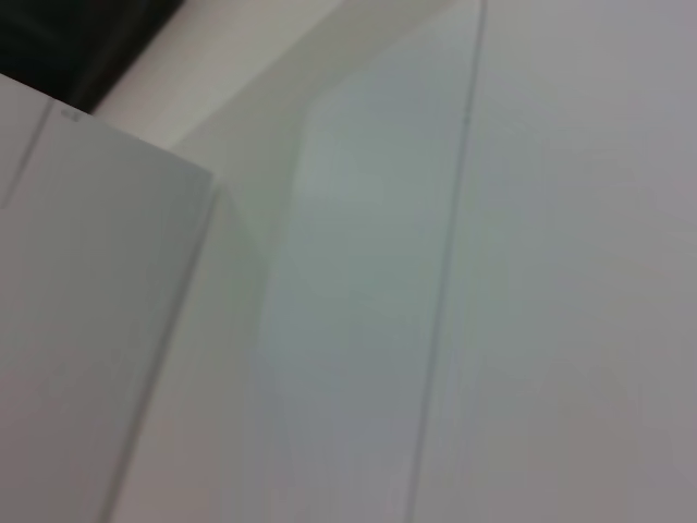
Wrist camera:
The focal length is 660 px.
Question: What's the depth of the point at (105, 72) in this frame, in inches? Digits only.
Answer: 102.9

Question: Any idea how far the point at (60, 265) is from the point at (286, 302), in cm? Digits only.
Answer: 53.2

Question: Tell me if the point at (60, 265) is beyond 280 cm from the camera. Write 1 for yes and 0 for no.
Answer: 0

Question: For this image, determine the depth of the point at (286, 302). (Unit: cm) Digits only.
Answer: 98.7

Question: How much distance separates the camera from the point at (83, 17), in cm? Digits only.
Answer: 344.2

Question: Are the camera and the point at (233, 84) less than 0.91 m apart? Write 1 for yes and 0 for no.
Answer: 0

